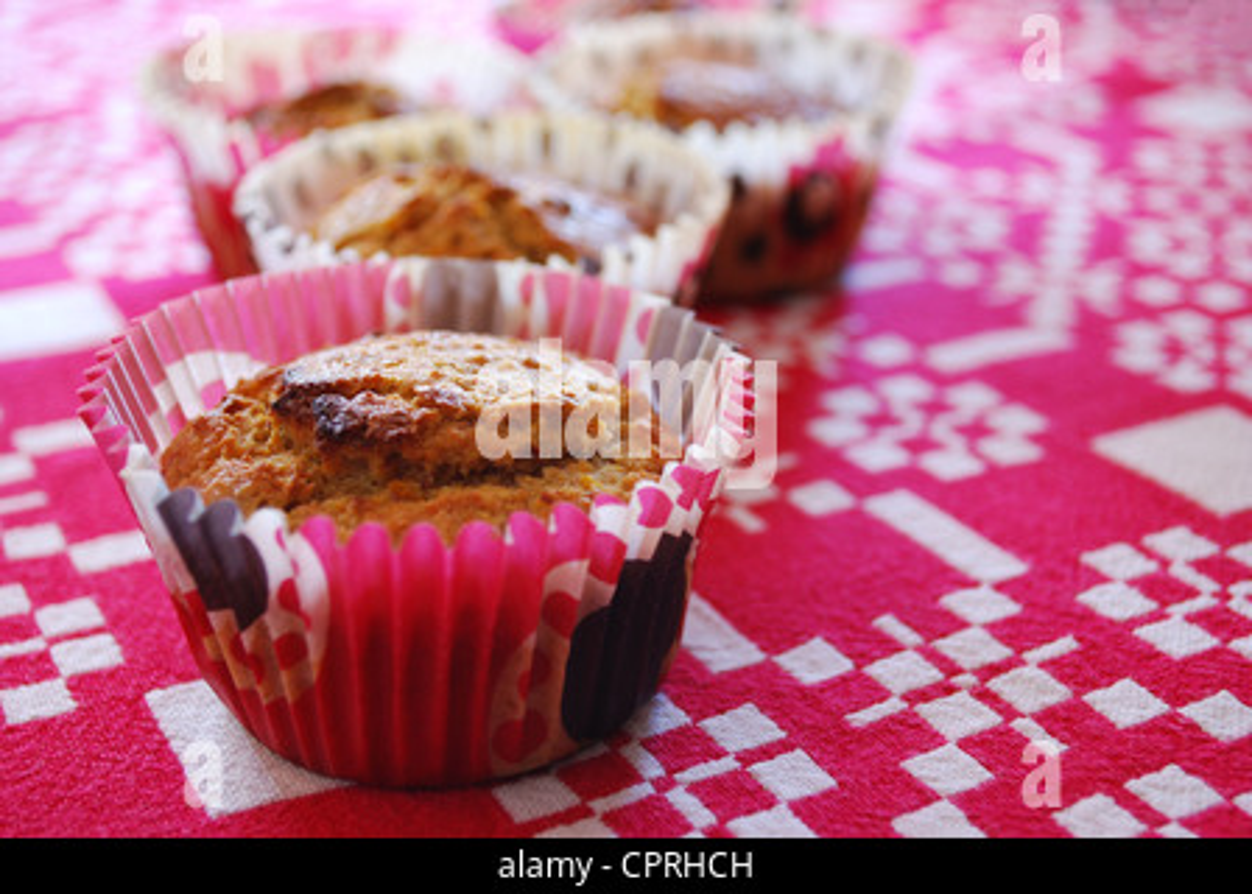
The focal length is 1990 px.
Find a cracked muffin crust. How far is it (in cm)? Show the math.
Location: (420, 434)
Opposite edges: (163, 456), (655, 428)
Apparent span = sqrt((655 - 163)^2 + (456 - 428)^2) = 493 px
Real span: about 5.4 cm
Depth = focal length * real span / apparent span = 1990 * 5.4 / 493 = 21.8 cm
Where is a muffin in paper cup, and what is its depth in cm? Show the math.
Location: (423, 596)
Opposite edges: (110, 467), (691, 574)
Apparent span = sqrt((691 - 110)^2 + (574 - 467)^2) = 591 px
Real span: about 6.2 cm
Depth = focal length * real span / apparent span = 1990 * 6.2 / 591 = 20.9 cm
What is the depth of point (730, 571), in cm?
25.5
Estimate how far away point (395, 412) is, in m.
0.216
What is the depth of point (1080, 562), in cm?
25.6
